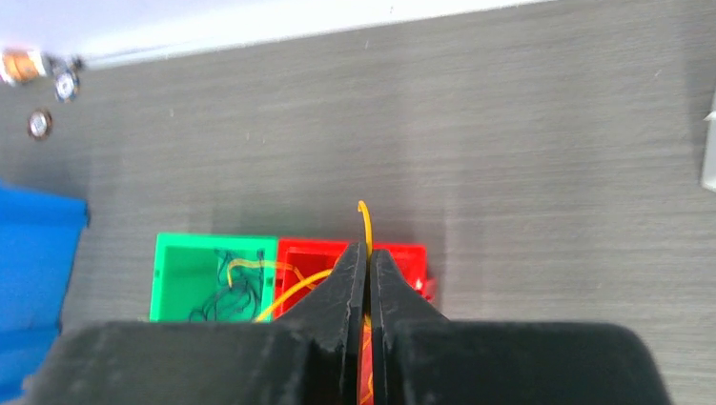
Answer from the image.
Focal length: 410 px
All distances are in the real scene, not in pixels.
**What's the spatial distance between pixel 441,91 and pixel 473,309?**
The distance is about 0.204 m.

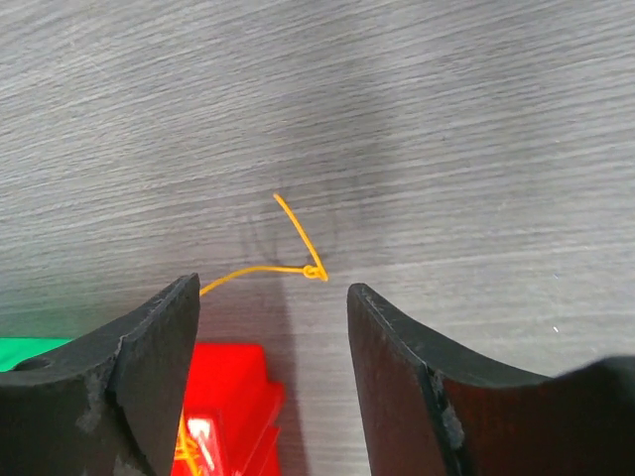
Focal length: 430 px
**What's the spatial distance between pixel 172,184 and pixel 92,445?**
The distance is about 0.172 m.

